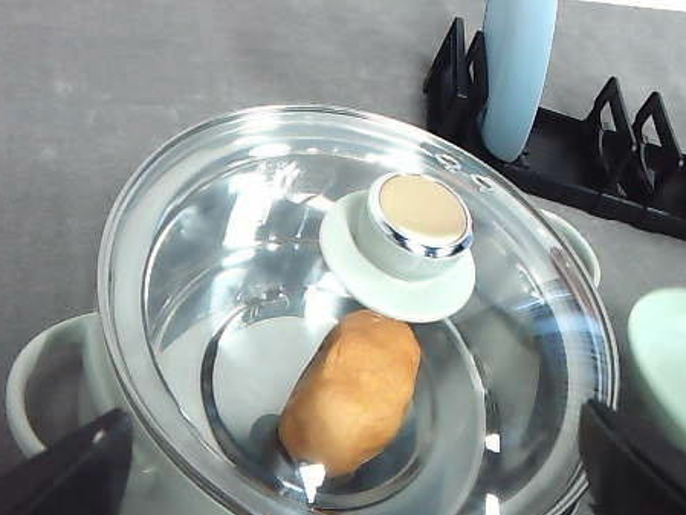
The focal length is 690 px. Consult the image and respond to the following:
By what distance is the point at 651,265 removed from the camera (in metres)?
0.623

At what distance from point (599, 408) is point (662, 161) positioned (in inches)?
23.72

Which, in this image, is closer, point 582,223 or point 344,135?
point 344,135

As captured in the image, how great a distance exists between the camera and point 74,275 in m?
0.442

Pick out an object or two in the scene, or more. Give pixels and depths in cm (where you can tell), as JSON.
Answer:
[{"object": "blue plate", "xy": [520, 26], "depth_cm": 50.0}, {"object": "steamer lid", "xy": [361, 317]}, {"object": "potato", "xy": [350, 391], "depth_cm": 32.5}]

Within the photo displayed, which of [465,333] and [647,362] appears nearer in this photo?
[465,333]

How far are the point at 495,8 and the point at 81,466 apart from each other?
0.550 metres

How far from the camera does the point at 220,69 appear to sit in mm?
614

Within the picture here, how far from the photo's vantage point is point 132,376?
26.2cm

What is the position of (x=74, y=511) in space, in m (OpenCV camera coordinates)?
(-0.039, 0.037, 0.102)

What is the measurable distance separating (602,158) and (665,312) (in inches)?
6.87

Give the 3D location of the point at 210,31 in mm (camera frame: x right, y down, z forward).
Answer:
(-123, -209, 646)

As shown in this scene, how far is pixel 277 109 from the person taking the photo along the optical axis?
0.366 meters

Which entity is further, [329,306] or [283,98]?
[283,98]

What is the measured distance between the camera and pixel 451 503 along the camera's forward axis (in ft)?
1.209

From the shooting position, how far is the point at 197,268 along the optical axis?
0.365m

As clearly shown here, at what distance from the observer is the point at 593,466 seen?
0.370ft

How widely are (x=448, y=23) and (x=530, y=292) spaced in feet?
1.634
